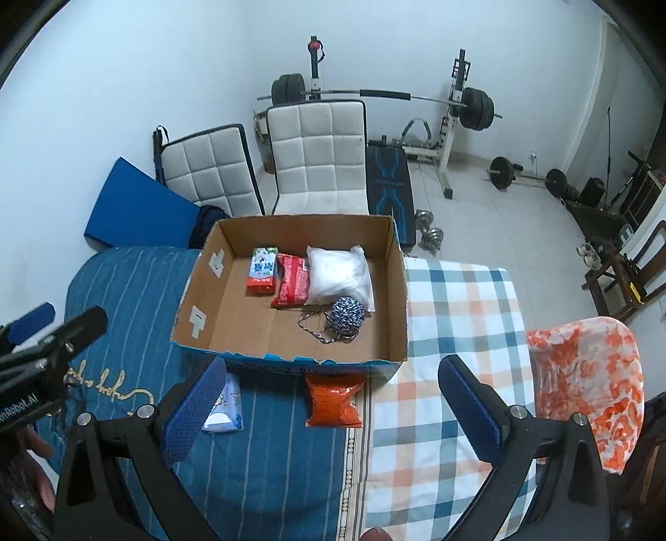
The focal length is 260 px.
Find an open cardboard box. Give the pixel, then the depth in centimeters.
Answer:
(200, 287), 39.1 centimeters

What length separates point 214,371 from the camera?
0.09 m

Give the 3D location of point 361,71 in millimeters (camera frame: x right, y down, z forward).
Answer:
(211, -1490, 1346)

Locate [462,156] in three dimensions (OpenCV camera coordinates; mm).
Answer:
(1149, -1103, 1832)

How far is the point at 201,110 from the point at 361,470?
147.0 cm

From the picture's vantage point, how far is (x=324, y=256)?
420mm

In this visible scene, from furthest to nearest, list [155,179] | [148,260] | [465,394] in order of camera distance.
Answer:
1. [155,179]
2. [148,260]
3. [465,394]

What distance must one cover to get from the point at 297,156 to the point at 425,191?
110.7 centimetres

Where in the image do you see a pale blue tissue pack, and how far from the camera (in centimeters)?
[227, 406], 33.2 centimeters

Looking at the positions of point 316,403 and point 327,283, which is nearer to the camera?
point 316,403

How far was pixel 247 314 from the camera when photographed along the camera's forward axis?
0.44 metres

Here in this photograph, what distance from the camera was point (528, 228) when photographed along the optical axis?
1468mm

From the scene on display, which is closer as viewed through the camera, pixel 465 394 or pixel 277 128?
pixel 465 394

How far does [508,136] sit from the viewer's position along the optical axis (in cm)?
155.1

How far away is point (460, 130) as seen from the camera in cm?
162.7

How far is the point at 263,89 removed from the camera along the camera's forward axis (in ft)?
4.84

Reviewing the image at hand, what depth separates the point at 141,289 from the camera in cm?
46.8

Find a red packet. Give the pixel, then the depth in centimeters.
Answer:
(291, 285), 43.2 centimeters

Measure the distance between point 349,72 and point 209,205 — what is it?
4.591ft

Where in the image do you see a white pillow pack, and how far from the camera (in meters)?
[339, 277], 0.399 meters

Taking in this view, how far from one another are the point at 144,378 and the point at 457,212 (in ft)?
5.98

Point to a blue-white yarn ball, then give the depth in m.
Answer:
[348, 314], 0.373 m

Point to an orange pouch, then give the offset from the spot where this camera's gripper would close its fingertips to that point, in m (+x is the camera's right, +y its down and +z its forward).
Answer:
[333, 402], offset (0.002, 0.123, 0.189)
